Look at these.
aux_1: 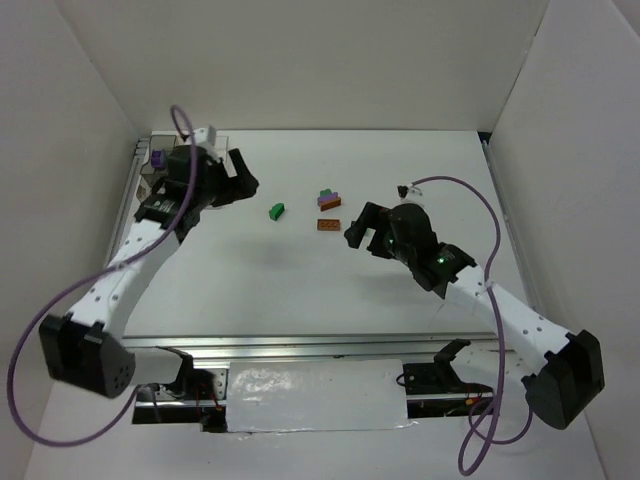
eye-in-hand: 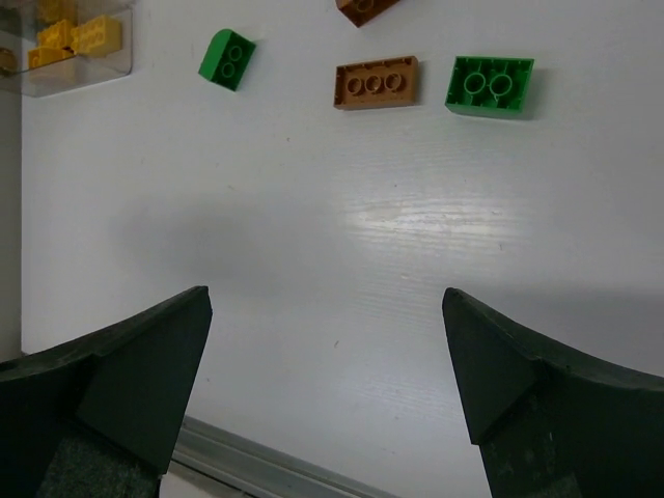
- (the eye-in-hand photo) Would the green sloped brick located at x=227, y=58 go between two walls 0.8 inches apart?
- no
